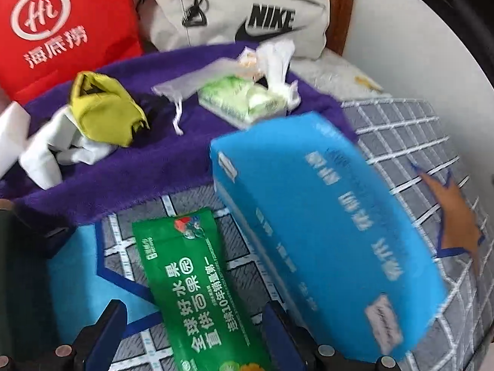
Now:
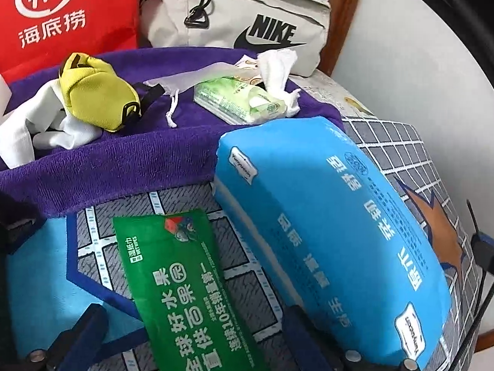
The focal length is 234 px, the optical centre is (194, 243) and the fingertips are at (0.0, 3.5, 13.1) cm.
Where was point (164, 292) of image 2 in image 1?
[174, 282]
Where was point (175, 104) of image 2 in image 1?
[180, 112]
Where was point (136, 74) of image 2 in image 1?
[142, 82]
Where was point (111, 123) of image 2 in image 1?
[122, 140]
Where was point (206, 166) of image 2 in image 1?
[209, 169]
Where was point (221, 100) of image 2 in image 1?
[222, 103]
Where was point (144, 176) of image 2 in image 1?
[155, 184]
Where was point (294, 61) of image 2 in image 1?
[292, 51]
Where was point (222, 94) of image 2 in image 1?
[222, 96]
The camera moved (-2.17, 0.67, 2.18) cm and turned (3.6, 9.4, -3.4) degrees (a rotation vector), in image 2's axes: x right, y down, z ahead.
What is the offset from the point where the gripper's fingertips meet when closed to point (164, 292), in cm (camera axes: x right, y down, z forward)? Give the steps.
Same point in image 1: (174, 282)
Lens distortion: small
Corrected for the turn = (174, 282) rotated by (-3.6, -9.4, 3.4) degrees = (131, 296)
Shift in x = 131 − 164 = -33 px
Pixels from centre = 131 − 194 = -63 px
Depth = (focal length × move right − pixels from centre × move ahead) / shift = (234 × (-2.17) − (-63) × 2.18) / (-33) = (-507.78 − (-137.34)) / (-33) = -370.44 / (-33) = 11.2 cm
Right of the camera = (x − centre x) × depth / focal length = (164 − 194) × 11.2 / 234 = -1.4 cm
Down from the camera = (y − centre y) × depth / focal length = (292 − 243) × 11.2 / 234 = 2.3 cm
Offset = (right, down, depth) − fingertips = (-1.4, 2.3, 11.2) − (0.0, 3.5, 13.1) = (-1.4, -1.2, -1.9) cm
Would the fingertips close on that exact spot? maybe
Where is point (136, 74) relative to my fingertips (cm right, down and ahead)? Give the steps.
Same point in image 1: (142, 82)
Lens distortion: too large to triangulate
Estimated depth ≈ 22.1 cm
Right of the camera ≈ -7.0 cm
Down from the camera ≈ -20.3 cm
Offset = (right, down, depth) − fingertips = (-7.0, -20.3, 22.1) − (0.0, 3.5, 13.1) = (-7.0, -23.8, 9.0) cm
Would the fingertips close on that exact spot? no
